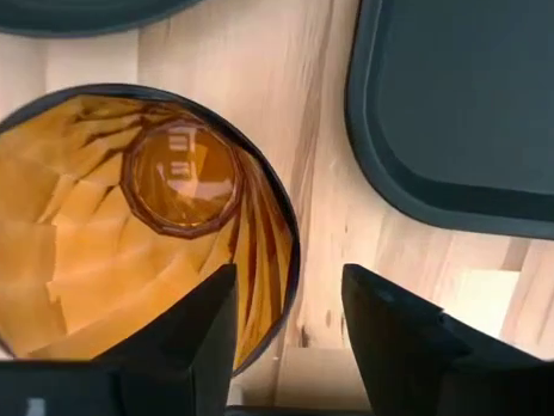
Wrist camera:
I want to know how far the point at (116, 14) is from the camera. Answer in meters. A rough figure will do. 0.17 meters.
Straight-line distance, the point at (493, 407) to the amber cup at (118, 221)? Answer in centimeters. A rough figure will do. 20 centimeters.
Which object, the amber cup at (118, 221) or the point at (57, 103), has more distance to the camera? The amber cup at (118, 221).
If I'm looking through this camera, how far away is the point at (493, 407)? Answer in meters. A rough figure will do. 0.05 meters.
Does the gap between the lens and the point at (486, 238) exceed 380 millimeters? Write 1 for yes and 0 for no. 0
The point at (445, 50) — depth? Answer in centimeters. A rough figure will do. 20 centimeters.
